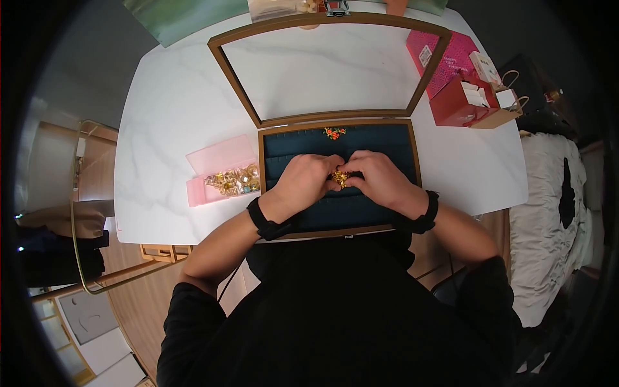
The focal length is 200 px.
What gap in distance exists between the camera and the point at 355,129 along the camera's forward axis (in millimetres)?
414

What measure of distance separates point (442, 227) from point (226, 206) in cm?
46.2

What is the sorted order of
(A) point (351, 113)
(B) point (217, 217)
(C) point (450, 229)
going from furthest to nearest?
(B) point (217, 217) > (A) point (351, 113) > (C) point (450, 229)

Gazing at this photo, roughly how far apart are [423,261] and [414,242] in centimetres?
14.8

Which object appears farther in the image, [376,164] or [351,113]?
[351,113]

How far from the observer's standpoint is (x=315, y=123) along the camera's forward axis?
1.342 ft

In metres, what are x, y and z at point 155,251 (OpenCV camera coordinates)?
(-1.196, 0.384, 1.070)

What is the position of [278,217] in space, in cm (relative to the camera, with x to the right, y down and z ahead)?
(-6.2, 2.9, 32.1)

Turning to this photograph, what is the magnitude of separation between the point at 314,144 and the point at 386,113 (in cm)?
17.6

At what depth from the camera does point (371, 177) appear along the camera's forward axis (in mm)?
323

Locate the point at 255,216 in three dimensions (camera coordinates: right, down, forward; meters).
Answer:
(-0.100, 0.028, 0.317)

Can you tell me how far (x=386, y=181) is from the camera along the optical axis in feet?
1.023

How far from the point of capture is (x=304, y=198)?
323 mm

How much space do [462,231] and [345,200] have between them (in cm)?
24.2

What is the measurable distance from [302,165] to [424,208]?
217mm

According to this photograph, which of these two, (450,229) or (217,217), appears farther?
(217,217)

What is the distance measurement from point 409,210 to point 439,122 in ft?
0.942

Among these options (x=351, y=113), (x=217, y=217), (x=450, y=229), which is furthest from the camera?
(x=217, y=217)

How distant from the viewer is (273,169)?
16.75 inches

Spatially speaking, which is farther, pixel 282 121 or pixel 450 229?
pixel 282 121

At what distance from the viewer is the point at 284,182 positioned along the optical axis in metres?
0.336

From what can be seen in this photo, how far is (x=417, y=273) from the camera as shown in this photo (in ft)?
3.615

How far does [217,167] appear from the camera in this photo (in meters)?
0.437
